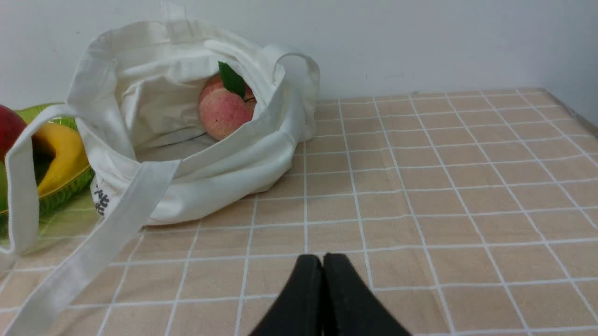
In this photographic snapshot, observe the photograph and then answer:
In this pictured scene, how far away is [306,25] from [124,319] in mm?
405

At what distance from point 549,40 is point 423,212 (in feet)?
1.138

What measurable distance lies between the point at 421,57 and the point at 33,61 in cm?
52.2

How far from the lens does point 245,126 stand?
364 millimetres

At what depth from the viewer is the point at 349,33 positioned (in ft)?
1.829

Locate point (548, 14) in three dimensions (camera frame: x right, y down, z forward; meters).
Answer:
(0.309, -0.208, 0.546)

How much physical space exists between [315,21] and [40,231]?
39.2cm

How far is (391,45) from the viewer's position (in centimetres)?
56.8

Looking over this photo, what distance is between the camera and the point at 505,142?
488mm

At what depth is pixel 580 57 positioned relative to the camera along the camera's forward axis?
0.580 m

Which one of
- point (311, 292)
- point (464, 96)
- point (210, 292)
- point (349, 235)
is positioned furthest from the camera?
point (464, 96)

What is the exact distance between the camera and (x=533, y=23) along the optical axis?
1.812ft

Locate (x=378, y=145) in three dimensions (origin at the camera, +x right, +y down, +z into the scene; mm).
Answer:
(83, -35, 500)

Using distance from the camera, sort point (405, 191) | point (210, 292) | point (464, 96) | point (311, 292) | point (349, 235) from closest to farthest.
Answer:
point (311, 292)
point (210, 292)
point (349, 235)
point (405, 191)
point (464, 96)

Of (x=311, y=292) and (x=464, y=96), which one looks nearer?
(x=311, y=292)

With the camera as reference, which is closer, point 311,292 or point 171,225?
point 311,292

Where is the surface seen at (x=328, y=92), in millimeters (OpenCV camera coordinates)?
(29, -120, 607)

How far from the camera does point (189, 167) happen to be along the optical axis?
0.351 m

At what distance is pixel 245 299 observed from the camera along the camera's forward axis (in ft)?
1.061

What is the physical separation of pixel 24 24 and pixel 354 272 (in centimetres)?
61.4

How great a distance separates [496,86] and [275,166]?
15.24 inches

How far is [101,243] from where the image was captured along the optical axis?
1.008ft
